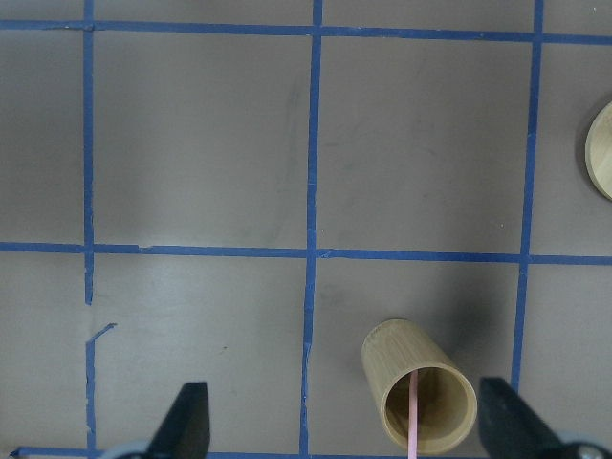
In the plane at right angles to the fingers, the tool must move to align with the chopstick near (413, 421) by 8.2 centimeters right and 13.9 centimeters down.
Moving straight along its axis, the tool tip reaches the level of the chopstick near (413, 421) after 22.3 centimeters.
